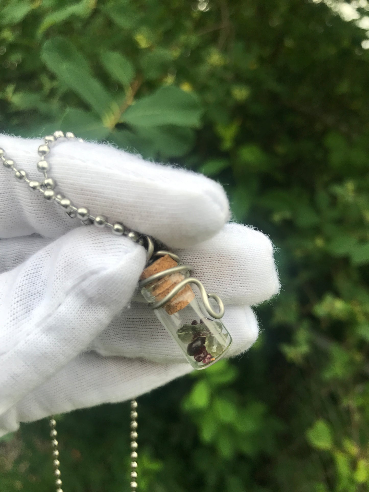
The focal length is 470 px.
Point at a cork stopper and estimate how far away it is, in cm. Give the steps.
Pixel: (168, 285)
Edges: (153, 262), (183, 308)
Size in pixels = sqrt((183 - 153)**2 + (308 - 262)**2) = 55 px
Actual size ~ 1.2 cm
Depth = focal length * actual size / size in pixels = 470 * 1.2 / 55 = 10.3 cm
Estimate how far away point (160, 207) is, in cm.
9.8
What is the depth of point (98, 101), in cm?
15.0
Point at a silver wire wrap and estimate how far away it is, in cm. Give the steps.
Pixel: (182, 284)
Edges: (147, 256), (223, 313)
Size in pixels = sqrt((223 - 147)**2 + (313 - 256)**2) = 95 px
Actual size ~ 2.1 cm
Depth = focal length * actual size / size in pixels = 470 * 2.1 / 95 = 10.4 cm
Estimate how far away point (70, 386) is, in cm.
13.8
